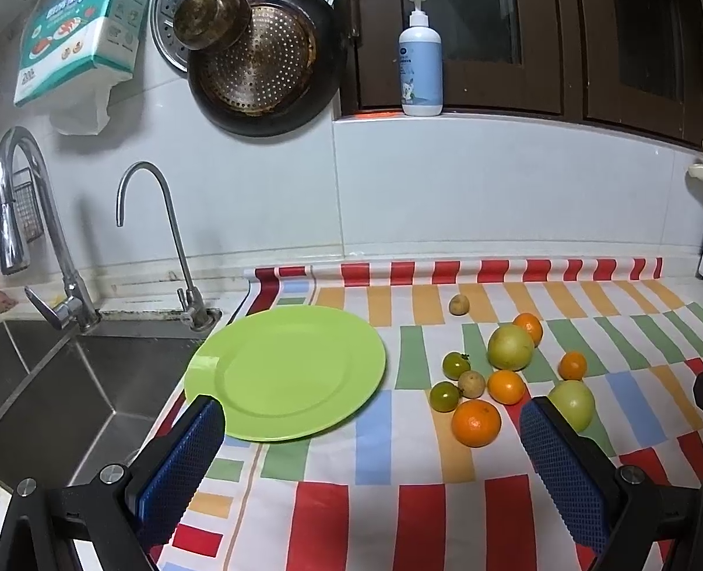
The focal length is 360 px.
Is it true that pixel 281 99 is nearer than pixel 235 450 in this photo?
No

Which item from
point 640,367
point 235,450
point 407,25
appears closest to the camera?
point 235,450

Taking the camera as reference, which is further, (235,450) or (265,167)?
(265,167)

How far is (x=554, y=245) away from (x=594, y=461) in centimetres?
52.9

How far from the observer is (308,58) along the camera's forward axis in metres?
0.380

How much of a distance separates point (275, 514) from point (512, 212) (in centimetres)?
49.3

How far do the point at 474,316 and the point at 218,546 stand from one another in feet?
1.282

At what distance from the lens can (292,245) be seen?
551 mm

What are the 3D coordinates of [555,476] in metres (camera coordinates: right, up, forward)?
(0.054, -0.051, 0.074)

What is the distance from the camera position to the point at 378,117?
45.8 cm

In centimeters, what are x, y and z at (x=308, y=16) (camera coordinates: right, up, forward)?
(-5.8, 33.3, 35.1)

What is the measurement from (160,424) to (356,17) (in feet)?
1.949

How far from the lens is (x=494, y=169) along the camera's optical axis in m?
0.469

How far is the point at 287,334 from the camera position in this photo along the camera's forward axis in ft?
1.430

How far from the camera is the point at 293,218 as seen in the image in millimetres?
530

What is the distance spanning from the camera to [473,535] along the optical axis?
0.197m

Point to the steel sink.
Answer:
(55, 397)

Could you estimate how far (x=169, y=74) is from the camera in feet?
1.409
